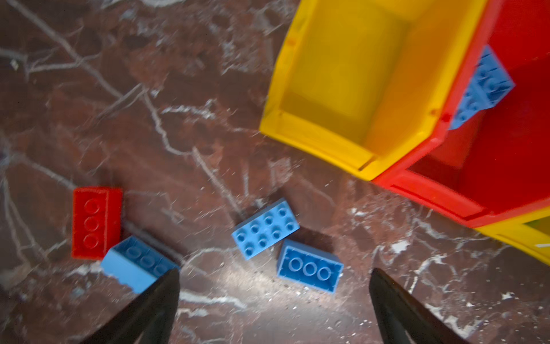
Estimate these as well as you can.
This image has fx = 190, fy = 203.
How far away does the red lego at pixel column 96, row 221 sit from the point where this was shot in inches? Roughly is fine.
7 in

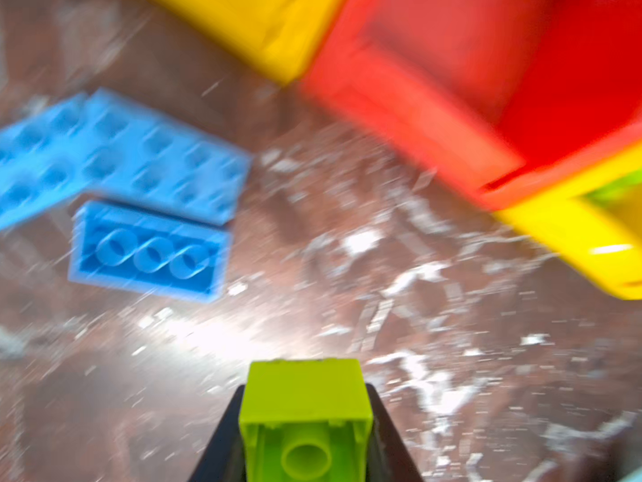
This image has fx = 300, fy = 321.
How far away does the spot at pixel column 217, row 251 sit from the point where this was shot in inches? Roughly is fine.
6 in

